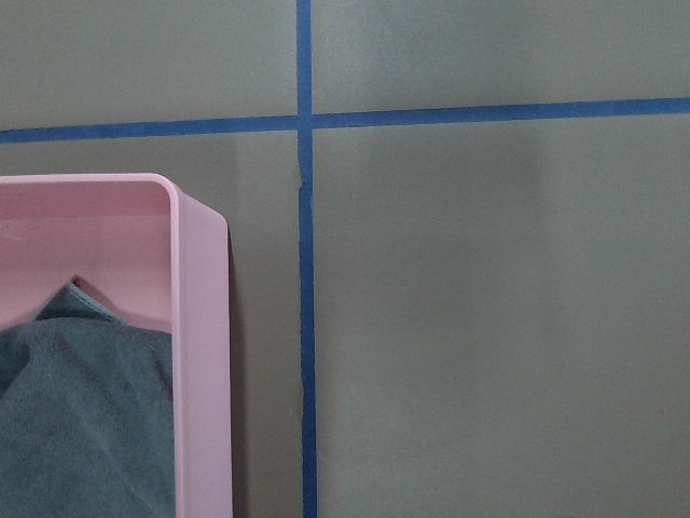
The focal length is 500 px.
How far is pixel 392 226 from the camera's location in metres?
0.343

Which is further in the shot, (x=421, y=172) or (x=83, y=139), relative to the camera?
(x=83, y=139)

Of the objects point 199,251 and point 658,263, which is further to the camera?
point 658,263

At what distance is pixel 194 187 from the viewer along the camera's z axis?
14.03 inches

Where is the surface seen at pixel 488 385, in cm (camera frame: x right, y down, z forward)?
(9.6, 8.7, 33.6)

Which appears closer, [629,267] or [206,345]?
[206,345]

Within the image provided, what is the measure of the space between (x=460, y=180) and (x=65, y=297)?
287 mm

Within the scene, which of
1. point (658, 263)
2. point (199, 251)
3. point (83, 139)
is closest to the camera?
point (199, 251)

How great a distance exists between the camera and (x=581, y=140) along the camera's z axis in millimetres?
332

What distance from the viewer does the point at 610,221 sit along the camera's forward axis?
330 millimetres

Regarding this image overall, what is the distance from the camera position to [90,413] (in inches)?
13.15

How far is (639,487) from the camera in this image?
32.7 cm

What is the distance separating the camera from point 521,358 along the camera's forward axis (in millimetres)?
335

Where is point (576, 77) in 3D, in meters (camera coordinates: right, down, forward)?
(0.154, -0.120, 0.333)

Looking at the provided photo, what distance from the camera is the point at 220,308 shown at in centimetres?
32.6

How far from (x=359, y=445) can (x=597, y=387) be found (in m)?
0.164

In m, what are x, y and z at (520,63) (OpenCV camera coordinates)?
(0.117, -0.131, 0.336)

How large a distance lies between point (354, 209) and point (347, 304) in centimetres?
6.6

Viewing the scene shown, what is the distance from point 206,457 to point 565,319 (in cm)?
24.4

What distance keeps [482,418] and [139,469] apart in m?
0.235

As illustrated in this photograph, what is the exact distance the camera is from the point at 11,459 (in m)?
0.341

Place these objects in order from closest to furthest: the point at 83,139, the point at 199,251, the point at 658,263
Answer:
the point at 199,251, the point at 658,263, the point at 83,139

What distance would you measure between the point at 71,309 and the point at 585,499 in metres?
0.374
